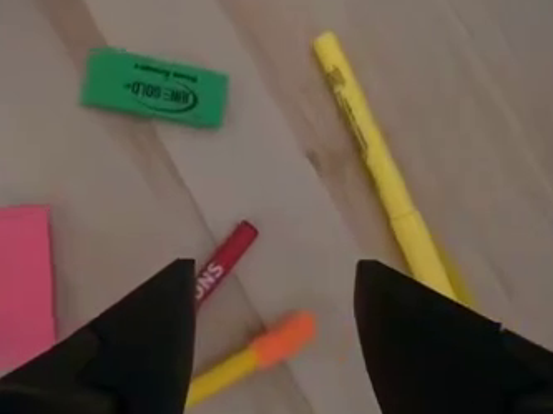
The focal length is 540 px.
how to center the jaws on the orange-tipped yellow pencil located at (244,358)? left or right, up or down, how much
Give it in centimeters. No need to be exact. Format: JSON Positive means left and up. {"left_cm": 1, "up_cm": -6}
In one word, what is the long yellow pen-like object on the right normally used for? Highlighting
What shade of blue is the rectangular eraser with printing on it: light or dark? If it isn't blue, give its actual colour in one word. Green
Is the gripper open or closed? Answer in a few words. It is open.
